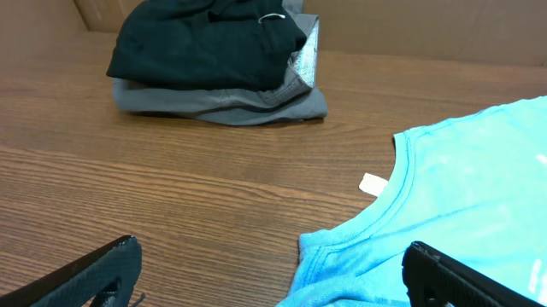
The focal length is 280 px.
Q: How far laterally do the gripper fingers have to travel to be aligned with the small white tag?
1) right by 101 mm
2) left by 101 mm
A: 1)
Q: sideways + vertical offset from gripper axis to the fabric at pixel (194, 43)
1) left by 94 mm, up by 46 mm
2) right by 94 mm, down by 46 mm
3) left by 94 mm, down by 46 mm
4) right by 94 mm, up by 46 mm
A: 1)
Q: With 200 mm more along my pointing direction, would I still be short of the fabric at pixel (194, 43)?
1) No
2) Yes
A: 2)
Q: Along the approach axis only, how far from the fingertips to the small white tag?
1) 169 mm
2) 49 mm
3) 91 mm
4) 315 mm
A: 1)
